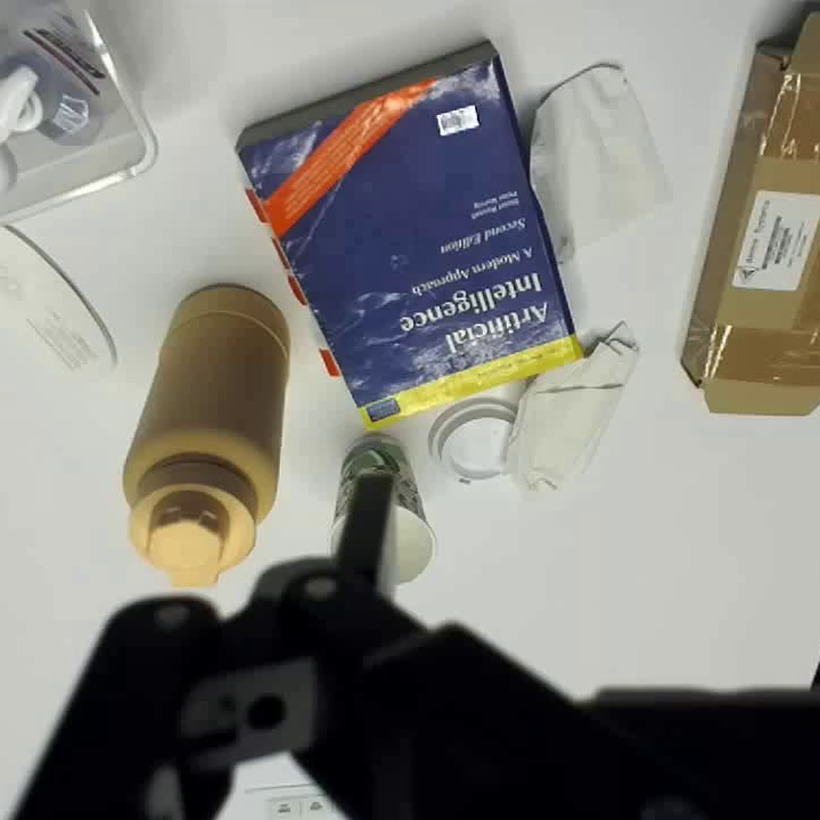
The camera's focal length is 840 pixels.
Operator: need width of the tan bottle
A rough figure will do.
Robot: 88 millimeters
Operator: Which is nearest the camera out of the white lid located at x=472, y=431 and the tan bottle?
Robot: The tan bottle
